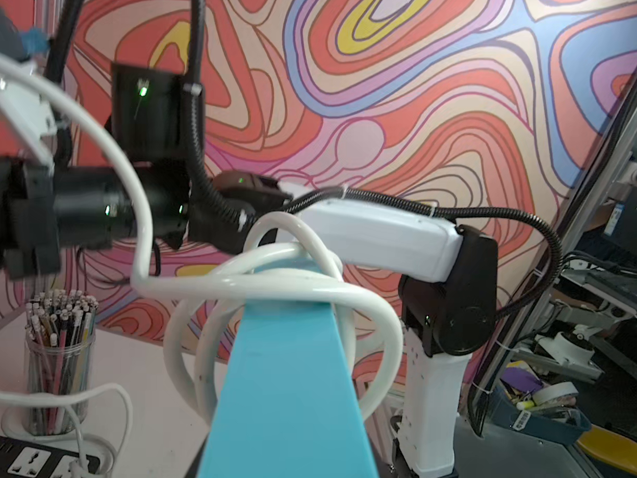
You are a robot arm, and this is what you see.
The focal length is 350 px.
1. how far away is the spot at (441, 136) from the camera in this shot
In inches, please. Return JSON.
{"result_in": 26.7}
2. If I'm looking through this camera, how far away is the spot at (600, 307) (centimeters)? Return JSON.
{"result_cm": 83.6}
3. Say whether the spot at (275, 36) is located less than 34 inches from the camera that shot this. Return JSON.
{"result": true}
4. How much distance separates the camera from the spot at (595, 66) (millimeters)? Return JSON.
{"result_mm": 670}
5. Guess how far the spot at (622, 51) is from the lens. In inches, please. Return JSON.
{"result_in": 26.3}
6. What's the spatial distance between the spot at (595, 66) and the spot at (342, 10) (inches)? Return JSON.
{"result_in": 17.7}
